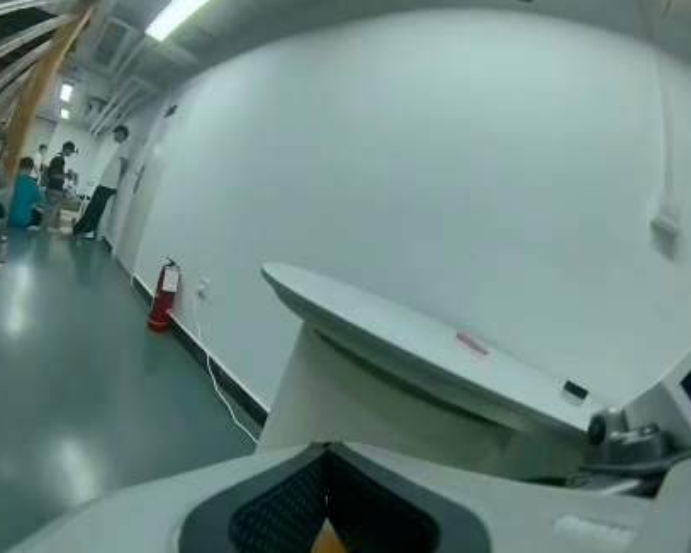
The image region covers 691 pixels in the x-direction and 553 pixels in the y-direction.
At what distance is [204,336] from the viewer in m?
1.198

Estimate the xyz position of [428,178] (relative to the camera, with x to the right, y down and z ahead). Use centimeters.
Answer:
(26.4, -31.6, 80.0)

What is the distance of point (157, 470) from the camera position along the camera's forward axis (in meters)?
0.533

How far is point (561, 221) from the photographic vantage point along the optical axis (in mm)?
600

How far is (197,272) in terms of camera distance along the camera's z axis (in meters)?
1.298

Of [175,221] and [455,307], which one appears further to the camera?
[175,221]

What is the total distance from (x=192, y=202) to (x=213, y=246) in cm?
44.6

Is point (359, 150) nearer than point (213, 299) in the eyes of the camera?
Yes

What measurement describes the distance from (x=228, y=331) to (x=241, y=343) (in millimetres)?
110

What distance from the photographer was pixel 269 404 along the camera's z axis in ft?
3.078

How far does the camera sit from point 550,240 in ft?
1.986

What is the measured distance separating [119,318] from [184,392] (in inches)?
32.08

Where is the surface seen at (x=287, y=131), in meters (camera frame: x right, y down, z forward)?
(-0.263, -0.695, 1.151)

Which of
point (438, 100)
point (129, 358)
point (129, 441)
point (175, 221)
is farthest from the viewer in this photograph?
point (175, 221)

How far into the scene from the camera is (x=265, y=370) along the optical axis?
3.196 ft

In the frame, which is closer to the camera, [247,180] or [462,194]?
[462,194]

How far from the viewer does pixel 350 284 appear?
0.855 meters

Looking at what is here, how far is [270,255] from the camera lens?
1052mm

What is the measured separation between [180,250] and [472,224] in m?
1.551

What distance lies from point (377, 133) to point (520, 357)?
87.9cm

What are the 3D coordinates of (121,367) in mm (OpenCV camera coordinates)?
(-1035, 381, 890)

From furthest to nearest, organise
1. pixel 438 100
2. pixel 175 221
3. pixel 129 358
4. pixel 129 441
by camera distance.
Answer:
pixel 175 221 → pixel 129 358 → pixel 438 100 → pixel 129 441

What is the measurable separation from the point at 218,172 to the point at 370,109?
36.40 inches
